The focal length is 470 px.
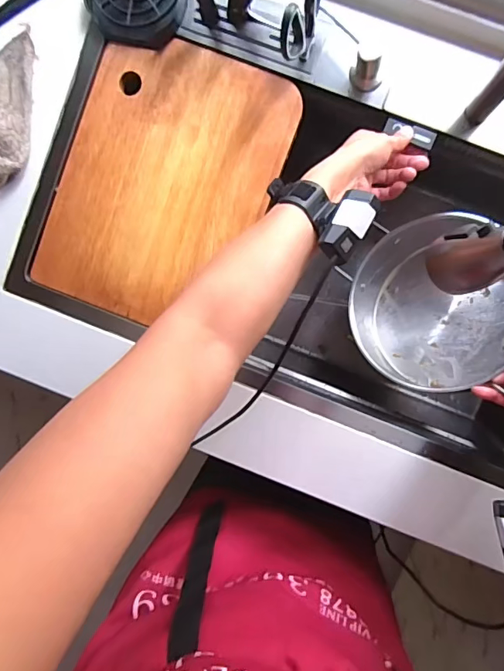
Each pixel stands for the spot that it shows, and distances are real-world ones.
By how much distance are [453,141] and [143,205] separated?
0.393 metres

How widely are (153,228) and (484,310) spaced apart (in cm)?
45.1

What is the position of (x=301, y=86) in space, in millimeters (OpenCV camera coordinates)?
(61, -306, 556)

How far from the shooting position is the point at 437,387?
2.102ft

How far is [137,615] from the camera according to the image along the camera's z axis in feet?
1.767

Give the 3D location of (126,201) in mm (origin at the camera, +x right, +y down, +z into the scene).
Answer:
(-159, -173, 600)

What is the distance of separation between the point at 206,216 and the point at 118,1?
273mm

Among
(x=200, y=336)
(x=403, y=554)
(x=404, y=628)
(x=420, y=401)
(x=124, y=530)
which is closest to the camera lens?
(x=124, y=530)

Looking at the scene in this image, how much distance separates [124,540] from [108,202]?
18.73 inches

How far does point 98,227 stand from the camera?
610 millimetres

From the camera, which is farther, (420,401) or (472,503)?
(420,401)

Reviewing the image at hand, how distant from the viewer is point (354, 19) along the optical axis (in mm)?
561

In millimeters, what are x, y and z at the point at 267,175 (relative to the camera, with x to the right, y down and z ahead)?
(20, -200, 573)

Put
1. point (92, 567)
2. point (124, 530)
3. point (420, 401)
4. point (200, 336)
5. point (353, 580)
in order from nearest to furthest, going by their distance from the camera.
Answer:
point (92, 567) → point (124, 530) → point (200, 336) → point (353, 580) → point (420, 401)

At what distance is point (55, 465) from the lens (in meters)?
0.225

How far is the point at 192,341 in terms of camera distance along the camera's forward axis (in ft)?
1.067

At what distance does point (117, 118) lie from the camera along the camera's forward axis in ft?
1.940

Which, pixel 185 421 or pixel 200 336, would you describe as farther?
pixel 200 336

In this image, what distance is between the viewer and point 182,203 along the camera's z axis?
1.934 ft

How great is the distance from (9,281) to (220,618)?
472mm

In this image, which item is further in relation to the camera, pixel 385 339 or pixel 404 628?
pixel 404 628

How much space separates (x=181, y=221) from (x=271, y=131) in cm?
15.8

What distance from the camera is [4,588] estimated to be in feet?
0.597
